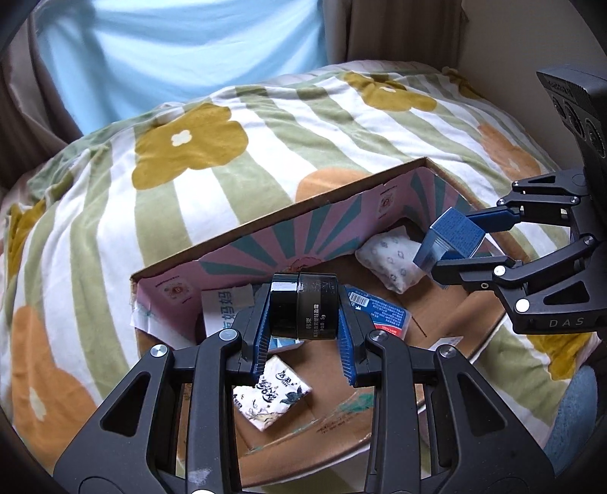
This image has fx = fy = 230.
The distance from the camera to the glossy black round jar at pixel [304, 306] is 0.100 m.
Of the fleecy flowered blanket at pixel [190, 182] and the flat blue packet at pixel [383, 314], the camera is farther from the fleecy flowered blanket.
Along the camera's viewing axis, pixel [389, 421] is 0.041 m out.
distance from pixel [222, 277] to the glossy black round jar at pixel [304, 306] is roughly 0.121 m
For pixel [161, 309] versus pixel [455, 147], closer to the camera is pixel [161, 309].
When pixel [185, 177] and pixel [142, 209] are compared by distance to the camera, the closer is pixel [142, 209].
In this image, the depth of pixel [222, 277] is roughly 0.197 m.
